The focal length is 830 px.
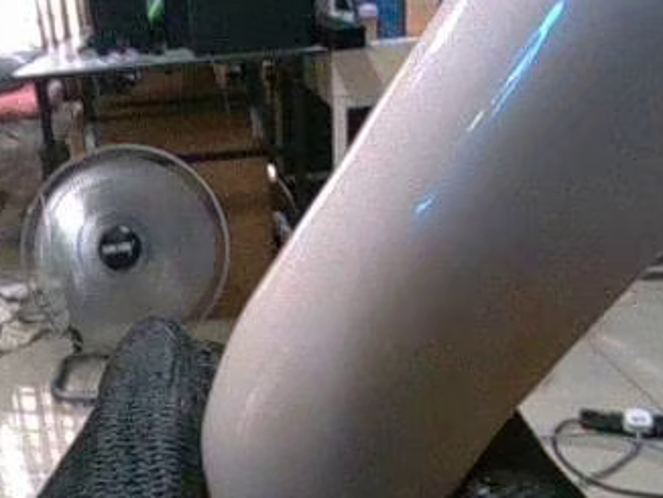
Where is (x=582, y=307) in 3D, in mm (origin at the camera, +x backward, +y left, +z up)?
(-67, -19, -5)

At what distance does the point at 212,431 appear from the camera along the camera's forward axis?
70mm

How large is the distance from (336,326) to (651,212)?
1.00 inches

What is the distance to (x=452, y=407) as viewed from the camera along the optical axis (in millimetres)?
64

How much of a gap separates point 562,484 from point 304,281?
0.093 ft

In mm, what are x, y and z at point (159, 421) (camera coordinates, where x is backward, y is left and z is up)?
(-72, 15, -15)

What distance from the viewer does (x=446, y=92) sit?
0.066 meters

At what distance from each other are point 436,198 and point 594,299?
1.5 cm

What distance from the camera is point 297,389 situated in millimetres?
65

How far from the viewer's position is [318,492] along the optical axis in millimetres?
64

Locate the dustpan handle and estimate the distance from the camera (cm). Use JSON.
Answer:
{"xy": [438, 330], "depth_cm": 6.3}

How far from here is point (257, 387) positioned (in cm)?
6.7

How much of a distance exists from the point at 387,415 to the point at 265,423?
1.0cm

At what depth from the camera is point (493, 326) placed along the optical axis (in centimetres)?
6.4

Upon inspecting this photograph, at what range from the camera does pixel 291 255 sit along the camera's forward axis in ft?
0.238
